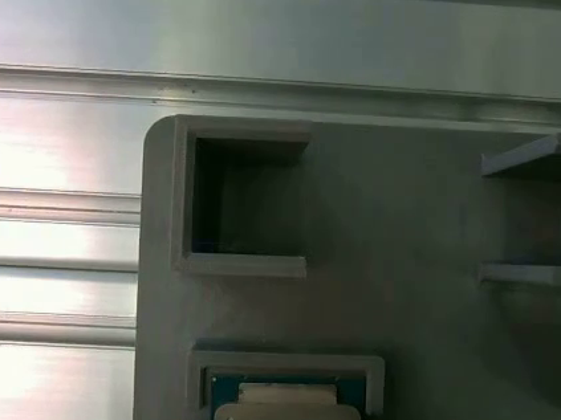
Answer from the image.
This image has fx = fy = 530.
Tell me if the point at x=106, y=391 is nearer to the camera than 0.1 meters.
Nope.
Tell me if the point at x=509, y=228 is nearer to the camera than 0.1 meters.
Nope.
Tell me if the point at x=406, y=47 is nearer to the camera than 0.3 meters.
Yep.
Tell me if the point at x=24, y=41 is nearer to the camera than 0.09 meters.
Nope.
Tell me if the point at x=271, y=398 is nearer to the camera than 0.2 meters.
Yep.
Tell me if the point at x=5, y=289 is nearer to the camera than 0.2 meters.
Yep.
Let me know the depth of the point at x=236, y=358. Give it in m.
~0.151 meters.
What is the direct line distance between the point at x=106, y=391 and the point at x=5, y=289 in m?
~0.047 meters.
